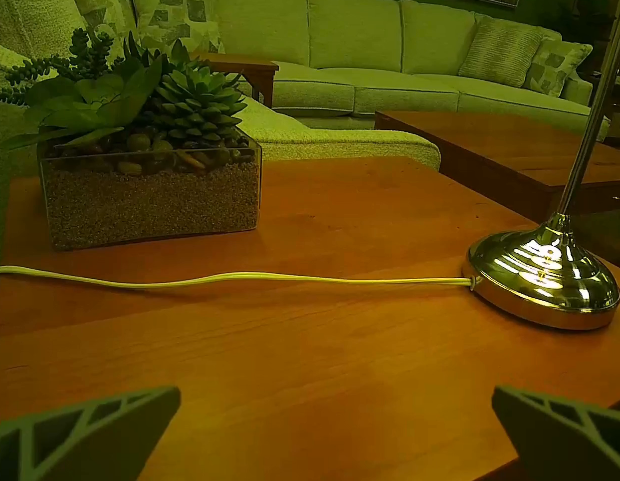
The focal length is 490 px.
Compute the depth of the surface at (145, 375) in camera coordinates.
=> 0.30 m
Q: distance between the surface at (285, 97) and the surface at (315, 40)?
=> 0.77 m
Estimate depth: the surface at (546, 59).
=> 2.99 m
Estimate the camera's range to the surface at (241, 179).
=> 0.48 m
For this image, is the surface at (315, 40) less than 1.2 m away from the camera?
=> no
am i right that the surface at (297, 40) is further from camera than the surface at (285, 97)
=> yes
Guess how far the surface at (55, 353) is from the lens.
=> 0.31 m
